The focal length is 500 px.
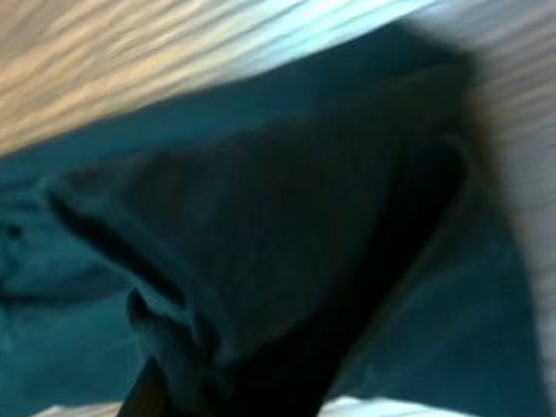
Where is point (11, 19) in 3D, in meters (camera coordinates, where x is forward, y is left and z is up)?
(0.213, 0.125, 0.090)

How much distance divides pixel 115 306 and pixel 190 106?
11.1cm

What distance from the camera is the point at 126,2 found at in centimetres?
19.7

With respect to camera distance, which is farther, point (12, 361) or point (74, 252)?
point (12, 361)

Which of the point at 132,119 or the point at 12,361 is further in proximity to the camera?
the point at 12,361

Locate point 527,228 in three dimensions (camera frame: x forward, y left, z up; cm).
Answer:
(19.1, -8.6, -0.7)

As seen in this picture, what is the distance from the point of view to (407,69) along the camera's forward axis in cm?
18.1

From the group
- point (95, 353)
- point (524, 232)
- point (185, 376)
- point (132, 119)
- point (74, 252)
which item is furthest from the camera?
point (95, 353)

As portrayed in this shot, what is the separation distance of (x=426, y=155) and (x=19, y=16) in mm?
187

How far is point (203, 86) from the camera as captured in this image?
202 millimetres

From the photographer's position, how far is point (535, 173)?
184 mm

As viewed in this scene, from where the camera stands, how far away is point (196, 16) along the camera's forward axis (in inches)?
7.57

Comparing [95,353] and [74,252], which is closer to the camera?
[74,252]

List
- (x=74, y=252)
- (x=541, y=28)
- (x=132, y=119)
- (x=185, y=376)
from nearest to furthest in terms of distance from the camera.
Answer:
(x=185, y=376) → (x=541, y=28) → (x=132, y=119) → (x=74, y=252)

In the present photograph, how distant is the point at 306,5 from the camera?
18.2cm

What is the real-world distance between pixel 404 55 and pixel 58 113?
0.155m

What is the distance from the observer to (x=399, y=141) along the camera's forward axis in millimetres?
174

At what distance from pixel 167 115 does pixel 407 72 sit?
0.317ft

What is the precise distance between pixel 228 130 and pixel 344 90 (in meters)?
0.048

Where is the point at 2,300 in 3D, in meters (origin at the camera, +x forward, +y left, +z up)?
(0.261, 0.156, -0.053)

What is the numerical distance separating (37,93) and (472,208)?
195 millimetres

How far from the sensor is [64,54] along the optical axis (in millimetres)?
212

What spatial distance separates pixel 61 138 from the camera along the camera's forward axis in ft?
0.748
